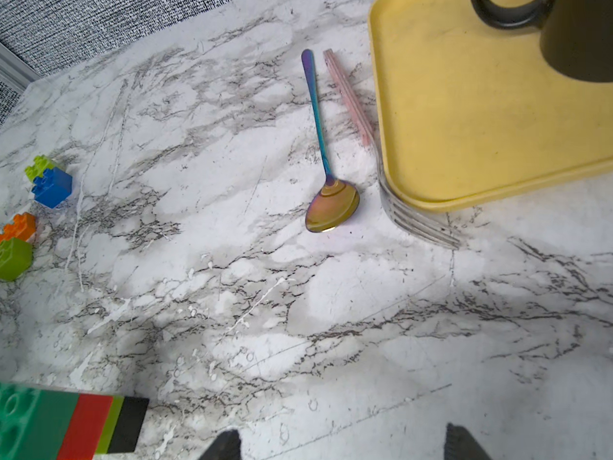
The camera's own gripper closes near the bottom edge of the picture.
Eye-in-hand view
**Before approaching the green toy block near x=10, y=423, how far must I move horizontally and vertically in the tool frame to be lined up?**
left by 15.9 cm / down by 4.6 cm

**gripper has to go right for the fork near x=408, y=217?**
yep

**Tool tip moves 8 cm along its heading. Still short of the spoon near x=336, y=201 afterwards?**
yep

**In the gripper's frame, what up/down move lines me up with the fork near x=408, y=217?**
up by 2.3 cm

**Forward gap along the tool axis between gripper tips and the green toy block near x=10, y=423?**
about 4.5 cm

